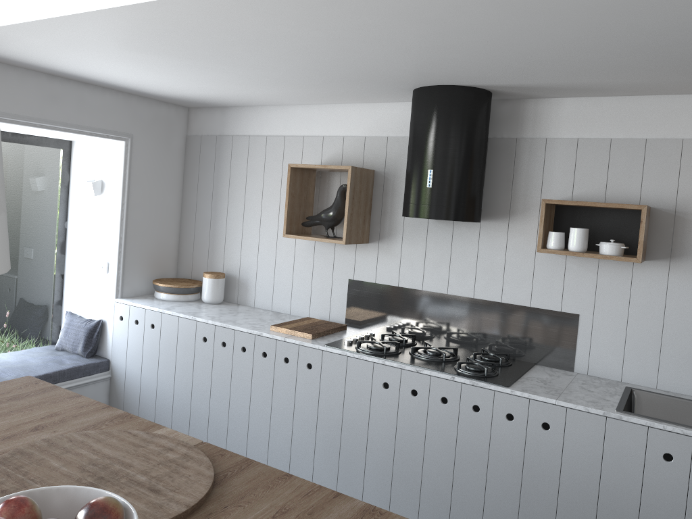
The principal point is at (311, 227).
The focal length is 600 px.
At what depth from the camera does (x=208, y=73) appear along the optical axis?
3.15 meters

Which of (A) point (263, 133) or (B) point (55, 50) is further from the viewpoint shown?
(A) point (263, 133)

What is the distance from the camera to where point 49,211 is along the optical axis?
4.28m

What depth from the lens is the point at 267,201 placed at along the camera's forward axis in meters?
4.11

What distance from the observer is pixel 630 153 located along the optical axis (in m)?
2.92

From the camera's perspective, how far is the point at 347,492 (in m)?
3.11

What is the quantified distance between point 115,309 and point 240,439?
1300 millimetres

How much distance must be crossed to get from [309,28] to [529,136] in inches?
61.2

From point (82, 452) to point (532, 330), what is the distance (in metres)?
2.34

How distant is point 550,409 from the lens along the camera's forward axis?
2.57 metres

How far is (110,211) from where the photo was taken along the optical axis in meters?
4.14

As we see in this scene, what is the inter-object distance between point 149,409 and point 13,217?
1.60 metres

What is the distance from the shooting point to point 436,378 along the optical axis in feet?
9.35

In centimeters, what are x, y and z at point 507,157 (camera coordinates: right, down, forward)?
(106, -38, 323)

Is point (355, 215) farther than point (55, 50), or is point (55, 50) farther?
point (355, 215)

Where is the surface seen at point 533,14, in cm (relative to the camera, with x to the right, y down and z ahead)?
(69, -66, 185)

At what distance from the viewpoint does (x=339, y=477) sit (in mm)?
3137

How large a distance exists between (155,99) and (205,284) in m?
1.35

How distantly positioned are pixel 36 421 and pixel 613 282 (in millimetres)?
2616

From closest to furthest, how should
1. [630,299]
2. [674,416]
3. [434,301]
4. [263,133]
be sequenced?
[674,416], [630,299], [434,301], [263,133]

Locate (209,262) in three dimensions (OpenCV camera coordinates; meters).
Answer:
(-0.75, 0.26, 4.39)

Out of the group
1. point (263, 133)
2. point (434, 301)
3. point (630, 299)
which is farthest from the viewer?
point (263, 133)

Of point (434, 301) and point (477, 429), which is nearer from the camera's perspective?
point (477, 429)
